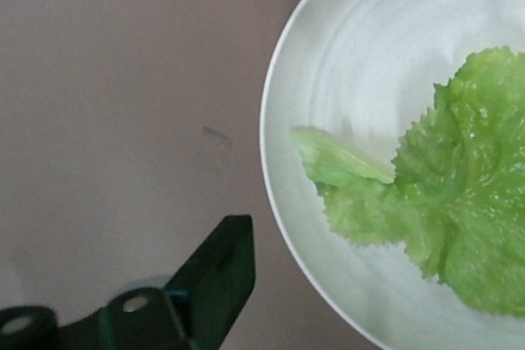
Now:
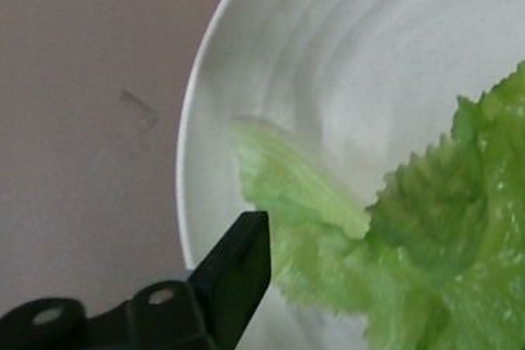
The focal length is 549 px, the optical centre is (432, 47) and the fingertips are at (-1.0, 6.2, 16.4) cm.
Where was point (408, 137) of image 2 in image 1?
[408, 117]
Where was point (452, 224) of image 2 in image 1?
[444, 161]
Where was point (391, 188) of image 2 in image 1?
[404, 145]
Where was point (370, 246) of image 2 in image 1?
[398, 187]
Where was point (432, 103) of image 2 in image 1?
[419, 92]
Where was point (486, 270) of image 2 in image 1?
[473, 191]
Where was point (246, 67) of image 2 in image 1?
[294, 93]
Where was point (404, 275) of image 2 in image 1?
[423, 205]
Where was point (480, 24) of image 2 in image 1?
[440, 36]
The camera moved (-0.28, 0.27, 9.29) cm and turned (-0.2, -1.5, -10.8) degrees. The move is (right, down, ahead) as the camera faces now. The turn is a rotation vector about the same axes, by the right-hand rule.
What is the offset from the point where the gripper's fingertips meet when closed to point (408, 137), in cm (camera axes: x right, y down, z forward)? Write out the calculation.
Same point in image 1: (408, 117)
Lens distortion: small
Without the rotation = (408, 117) rotated by (0.2, 1.5, 10.8) degrees = (410, 111)
Shift in y = 111 − 137 = -26 px
Pixels from centre = 111 − 47 = 64 px
Depth = (focal length × move down − pixels from centre × move ahead) / shift = (549 × 0.27 − 64 × 9.29) / (-26) = (148.23 − 594.56) / (-26) = -446.33 / (-26) = 17.2 cm
Right of the camera = (x − centre x) × depth / focal length = (408 − 432) × 17.2 / 549 = -0.8 cm
Down from the camera = (y − centre y) × depth / focal length = (137 − 47) × 17.2 / 549 = 2.8 cm
From the fingertips = (right, down, depth) − fingertips = (-0.8, 2.8, 17.2) − (-1.0, 6.2, 16.4) = (0.2, -3.4, 0.8) cm
Between the fingers? no
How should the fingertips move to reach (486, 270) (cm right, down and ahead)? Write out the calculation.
Same point in image 1: (473, 191)
Lens distortion: small
Without the rotation = (473, 191) rotated by (0.2, 1.5, 10.8) degrees = (460, 196)
Shift in y = 196 − 270 = -74 px
Pixels from centre = 196 − 47 = 149 px
Depth = (focal length × move down − pixels from centre × move ahead) / shift = (549 × 0.27 − 149 × 9.29) / (-74) = (148.23 − 1384.21) / (-74) = -1235.98 / (-74) = 16.7 cm
Right of the camera = (x − centre x) × depth / focal length = (486 − 432) × 16.7 / 549 = 1.6 cm
Down from the camera = (y − centre y) × depth / focal length = (270 − 47) × 16.7 / 549 = 6.8 cm
From the fingertips = (right, down, depth) − fingertips = (1.6, 6.8, 16.7) − (-1.0, 6.2, 16.4) = (2.6, 0.6, 0.3) cm
Between the fingers? maybe
